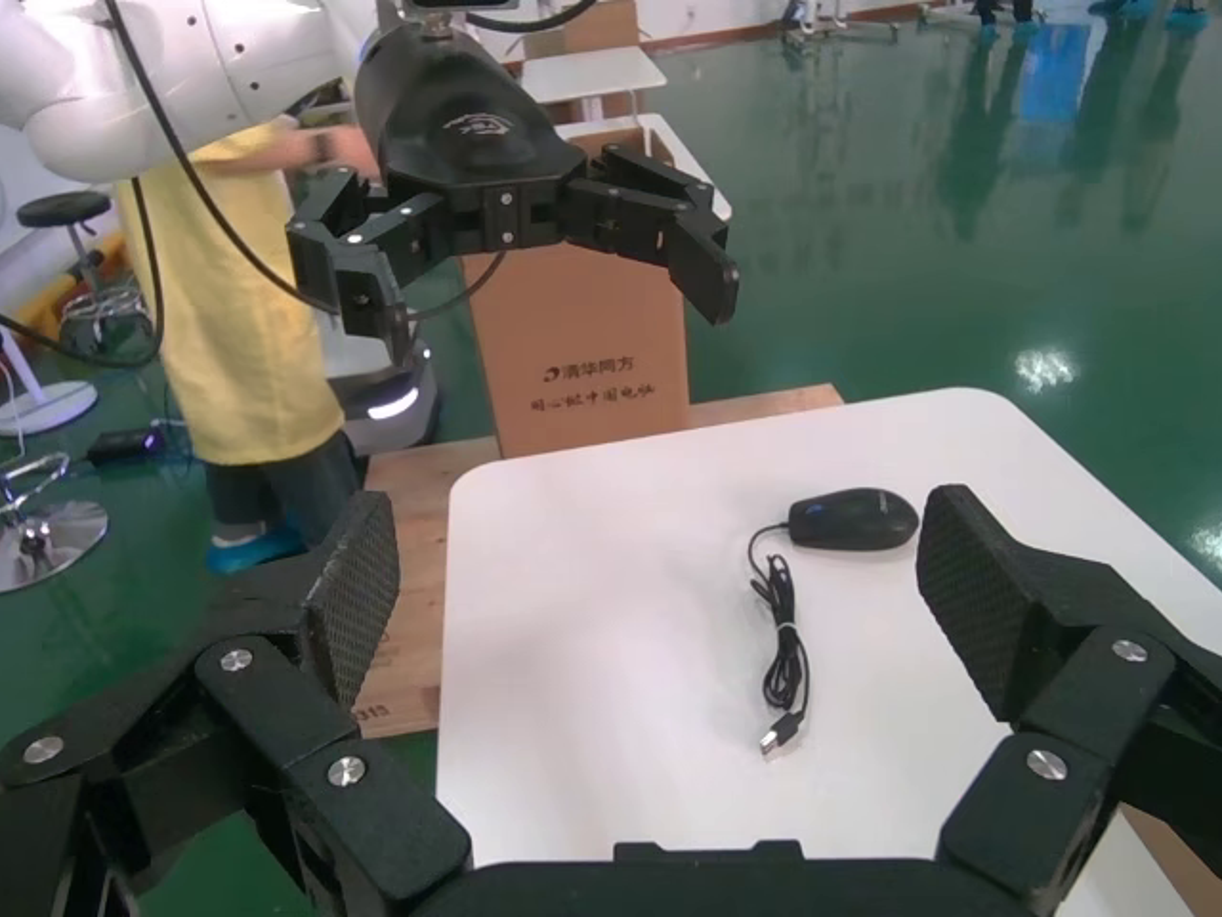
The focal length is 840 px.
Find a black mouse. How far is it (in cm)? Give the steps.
Location: (856, 520)
Edge pixels: (850, 490), (850, 551)
Span in the image = 551 − 490 = 61 px
Actual span ≈ 5.4 cm
Depth = focal length × actual span ÷ span in the image = 840 × 5.4 ÷ 61 = 74.4 cm
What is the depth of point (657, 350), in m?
1.77
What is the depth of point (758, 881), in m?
0.07
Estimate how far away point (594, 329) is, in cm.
171.2
